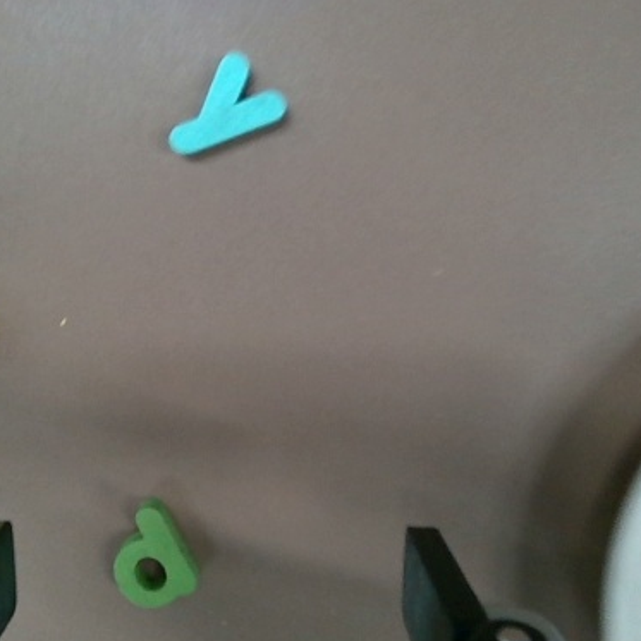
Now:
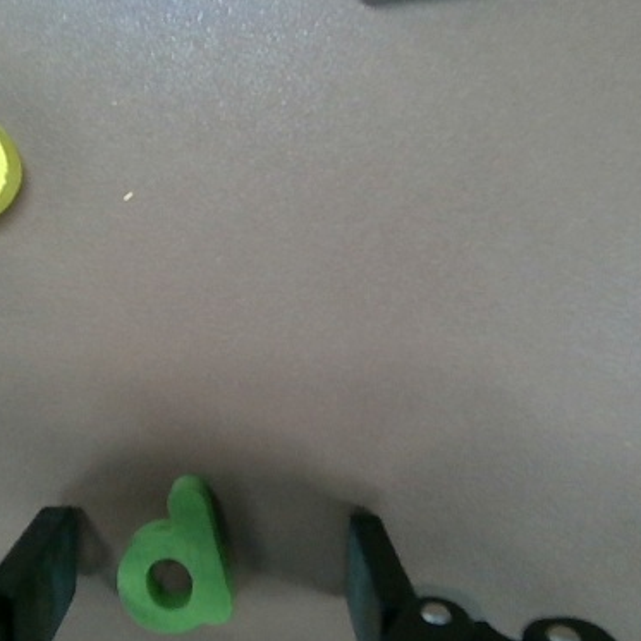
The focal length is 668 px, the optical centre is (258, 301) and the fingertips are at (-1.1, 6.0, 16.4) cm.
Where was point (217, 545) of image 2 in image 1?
[178, 545]
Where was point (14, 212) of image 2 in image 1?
out of view
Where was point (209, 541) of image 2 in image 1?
[172, 543]
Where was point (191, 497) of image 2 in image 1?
[154, 517]
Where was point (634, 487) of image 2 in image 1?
[470, 428]
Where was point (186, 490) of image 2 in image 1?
[149, 513]
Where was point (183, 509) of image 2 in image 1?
[149, 525]
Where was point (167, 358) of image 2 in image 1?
[116, 424]
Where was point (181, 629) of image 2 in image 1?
[164, 602]
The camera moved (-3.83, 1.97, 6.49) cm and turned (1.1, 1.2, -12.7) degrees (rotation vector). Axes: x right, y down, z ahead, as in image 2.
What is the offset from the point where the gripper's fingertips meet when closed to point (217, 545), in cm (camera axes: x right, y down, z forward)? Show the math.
Same point in image 1: (178, 545)
Lens distortion: small
With the camera's turn undone = (178, 545) rotated by (-1.1, -1.2, 12.7) degrees = (110, 535)
Disparity in x = 110 − 217 = -107 px
Pixels from centre = 110 − 258 = -148 px
Depth = (focal length × move right − pixels from centre × move ahead) ÷ disparity = (668 × (-3.83) − (-148) × 6.49) ÷ (-107) = (-2558.44 − (-960.52)) ÷ (-107) = -1597.92 ÷ (-107) = 14.9 cm
Right of the camera = (x − centre x) × depth ÷ focal length = (217 − 258) × 14.9 ÷ 668 = -0.9 cm
Down from the camera = (y − centre y) × depth ÷ focal length = (545 − 301) × 14.9 ÷ 668 = 5.4 cm
Offset = (right, down, depth) − fingertips = (-0.9, 5.4, 14.9) − (-1.1, 6.0, 16.4) = (0.2, -0.6, -1.5) cm
Would the fingertips close on that exact spot? yes
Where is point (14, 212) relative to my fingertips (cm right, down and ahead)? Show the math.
Same point in image 1: out of view, so can't triangulate
Estimated depth ≈ 14.7 cm
Right of the camera = (x − centre x) × depth ÷ focal length = (14 − 258) × 14.7 ÷ 668 = -5.4 cm
Down from the camera = (y − centre y) × depth ÷ focal length = (212 − 301) × 14.7 ÷ 668 = -2.0 cm
Offset = (right, down, depth) − fingertips = (-5.4, -2.0, 14.7) − (-1.1, 6.0, 16.4) = (-4.3, -8.0, -1.7) cm
Would the fingertips close on that exact spot? no
